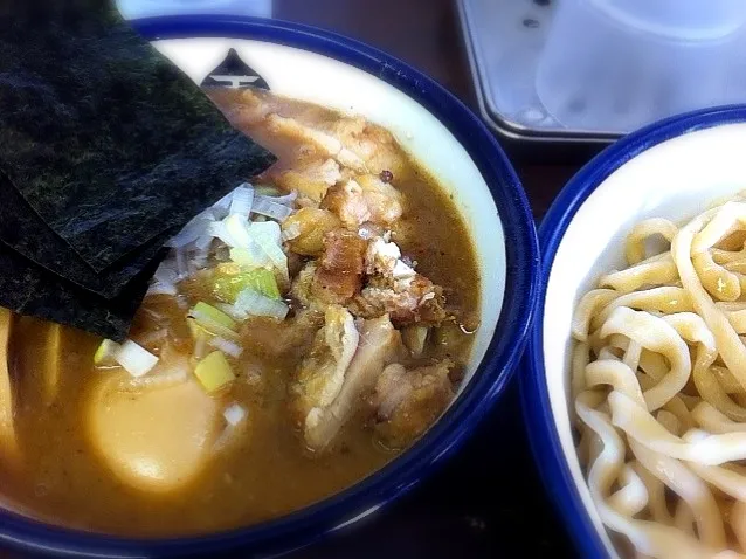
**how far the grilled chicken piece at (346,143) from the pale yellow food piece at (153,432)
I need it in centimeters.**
approx. 13.1 cm

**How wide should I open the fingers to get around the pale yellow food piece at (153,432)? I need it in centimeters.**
approx. 3.8 cm

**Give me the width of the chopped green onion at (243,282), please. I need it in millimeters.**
approx. 10 mm

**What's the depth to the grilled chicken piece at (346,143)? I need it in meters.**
approx. 0.404 m

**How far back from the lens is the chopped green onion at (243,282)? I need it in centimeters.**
approx. 36.1 cm

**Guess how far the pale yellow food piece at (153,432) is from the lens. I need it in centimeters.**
approx. 33.5 cm

